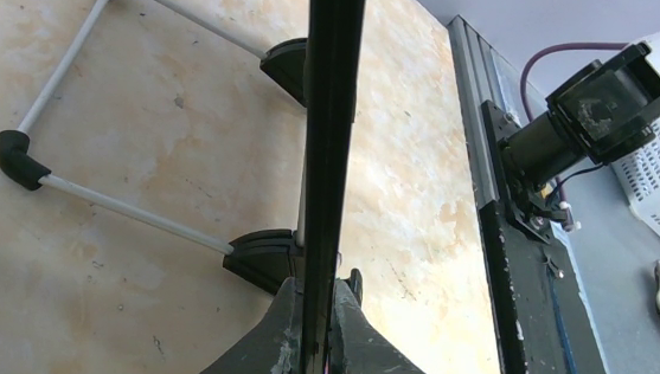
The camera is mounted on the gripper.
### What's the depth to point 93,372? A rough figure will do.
17 cm.

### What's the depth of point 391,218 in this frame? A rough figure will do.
36 cm.

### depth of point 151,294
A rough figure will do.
20 cm.

